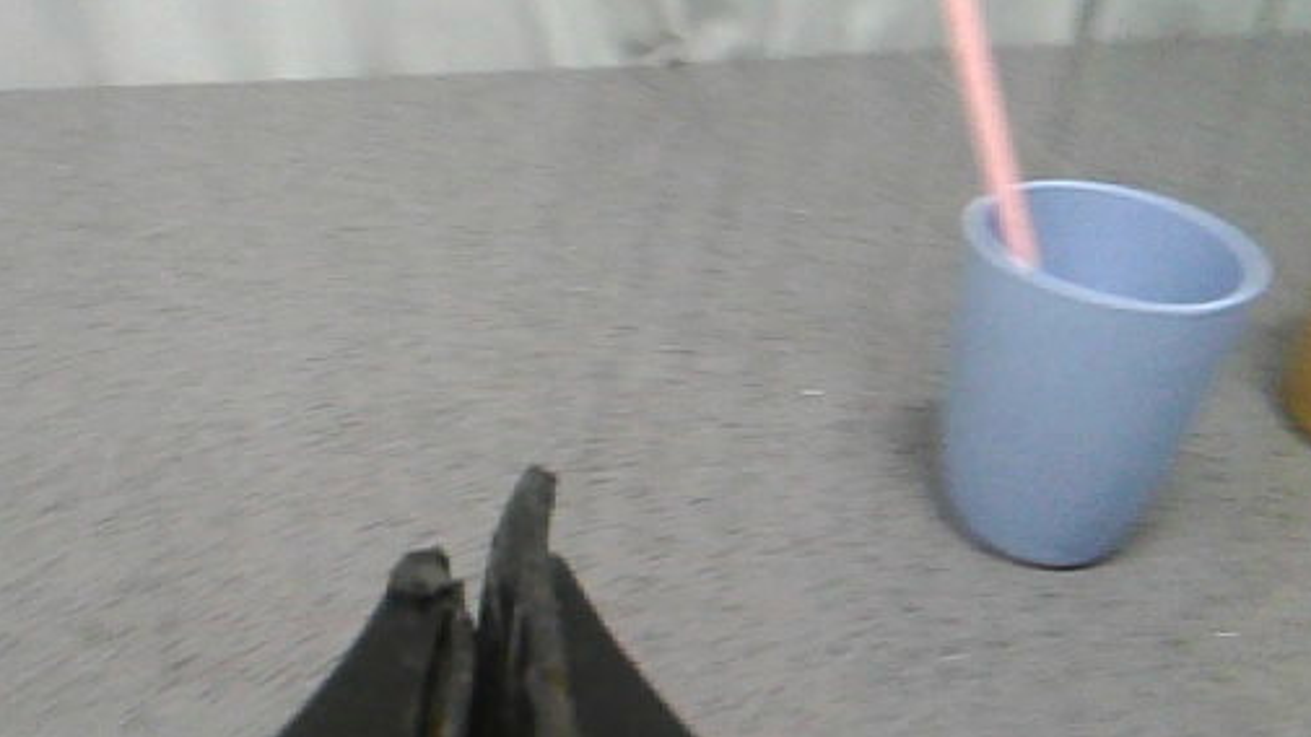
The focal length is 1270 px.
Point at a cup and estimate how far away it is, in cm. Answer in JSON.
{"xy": [1083, 359], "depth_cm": 35.5}
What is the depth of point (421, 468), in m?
0.442
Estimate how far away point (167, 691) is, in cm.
35.5
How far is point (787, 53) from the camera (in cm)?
80.1
